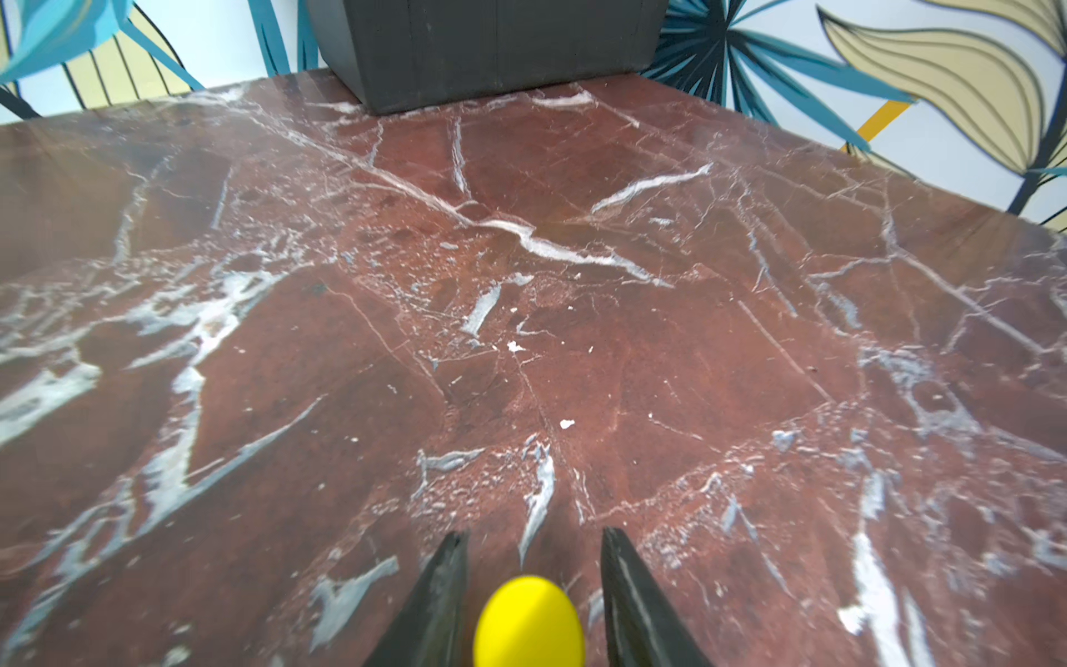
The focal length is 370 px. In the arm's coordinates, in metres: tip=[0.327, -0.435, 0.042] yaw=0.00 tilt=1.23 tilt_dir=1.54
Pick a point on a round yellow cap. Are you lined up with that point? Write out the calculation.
Round yellow cap: at (528, 619)
Where the gripper would land if lowered vertically: (524, 571)
Error right in the image ≈ -0.001 m
Error up in the image ≈ -0.015 m
Image right, in the arm's axes = (cos(yaw), sin(yaw)) = (cos(0.00), sin(0.00)) = (1.000, 0.000)
Image up, in the arm's axes = (-sin(yaw), cos(yaw)) = (0.000, 1.000)
Move = error right × image right + error up × image up = -0.001 × (1.000, 0.000) + (-0.015) × (0.000, 1.000) = (-0.001, -0.015) m
Target = tip + move = (0.327, -0.435) + (-0.001, -0.015) = (0.326, -0.450) m
Length of the move = √((-0.001)² + (-0.015)²) = 0.015 m
Lined up (within 0.02 m)? 0.015 < 0.02, so yes
